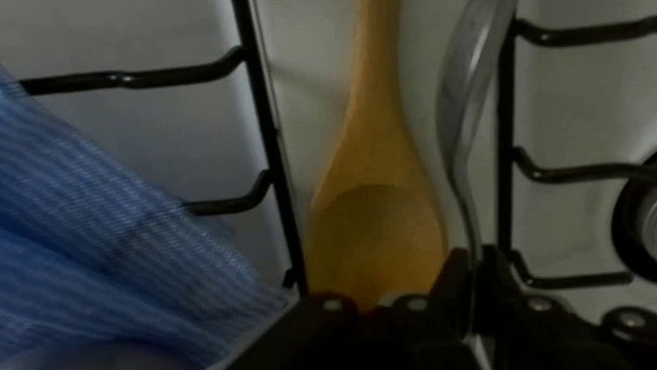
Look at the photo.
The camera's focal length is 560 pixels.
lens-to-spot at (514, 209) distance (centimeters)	29.1
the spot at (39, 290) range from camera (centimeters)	25.0
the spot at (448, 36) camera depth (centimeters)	23.7
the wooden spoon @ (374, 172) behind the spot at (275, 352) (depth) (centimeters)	14.1
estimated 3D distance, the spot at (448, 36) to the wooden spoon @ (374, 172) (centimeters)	6.6
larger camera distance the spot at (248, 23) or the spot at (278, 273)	spot at (278, 273)
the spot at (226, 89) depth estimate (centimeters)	26.4
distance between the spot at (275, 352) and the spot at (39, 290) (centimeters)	18.6
